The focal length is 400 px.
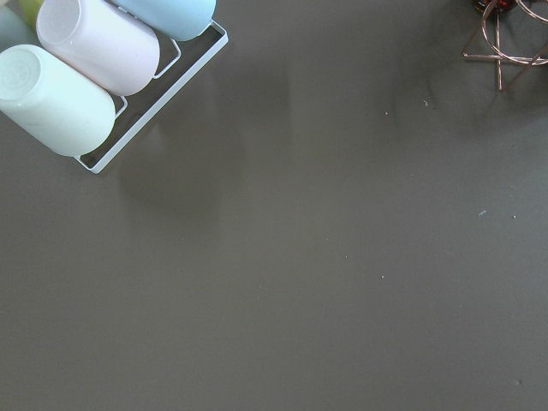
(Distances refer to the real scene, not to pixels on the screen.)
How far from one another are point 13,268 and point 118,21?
291mm

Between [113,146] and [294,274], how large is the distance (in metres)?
0.251

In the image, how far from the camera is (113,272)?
1.417ft

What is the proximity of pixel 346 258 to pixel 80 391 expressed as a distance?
0.306 m

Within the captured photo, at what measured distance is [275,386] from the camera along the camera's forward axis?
0.397 m

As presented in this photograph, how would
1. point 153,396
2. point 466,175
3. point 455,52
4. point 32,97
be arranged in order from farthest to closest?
point 455,52 > point 466,175 > point 153,396 > point 32,97

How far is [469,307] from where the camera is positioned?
40.3 centimetres

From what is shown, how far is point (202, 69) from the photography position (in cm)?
47.9

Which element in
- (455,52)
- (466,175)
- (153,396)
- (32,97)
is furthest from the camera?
(455,52)

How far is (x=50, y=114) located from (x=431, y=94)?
389 millimetres

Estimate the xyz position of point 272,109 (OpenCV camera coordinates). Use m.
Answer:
(-0.002, -0.115, 0.462)

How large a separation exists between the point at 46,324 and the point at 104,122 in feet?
0.747

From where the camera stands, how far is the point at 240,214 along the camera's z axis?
1.437 feet

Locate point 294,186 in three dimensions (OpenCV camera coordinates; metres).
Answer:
(0.023, -0.024, 0.441)

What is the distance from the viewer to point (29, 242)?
0.444 meters

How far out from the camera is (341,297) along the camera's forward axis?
41.2 centimetres

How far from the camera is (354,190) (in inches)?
17.17

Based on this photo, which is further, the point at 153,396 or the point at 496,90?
the point at 496,90

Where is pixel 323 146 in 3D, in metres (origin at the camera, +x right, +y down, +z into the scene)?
(0.055, -0.069, 0.449)

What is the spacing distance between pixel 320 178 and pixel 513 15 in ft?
1.004

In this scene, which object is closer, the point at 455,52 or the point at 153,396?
the point at 153,396

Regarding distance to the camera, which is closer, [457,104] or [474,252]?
[474,252]

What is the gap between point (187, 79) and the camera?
0.475 metres
